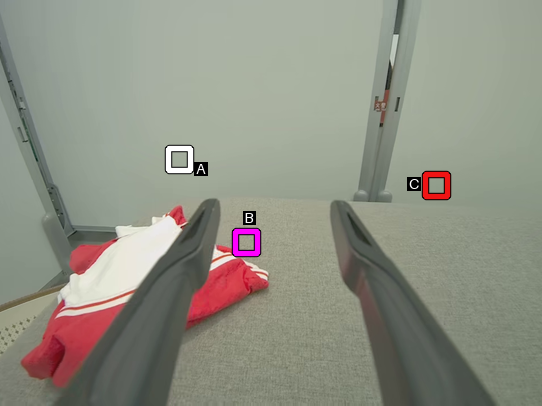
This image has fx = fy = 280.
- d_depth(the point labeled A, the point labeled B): 0.431 m
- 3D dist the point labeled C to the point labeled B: 0.653 m
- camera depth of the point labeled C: 0.773 m
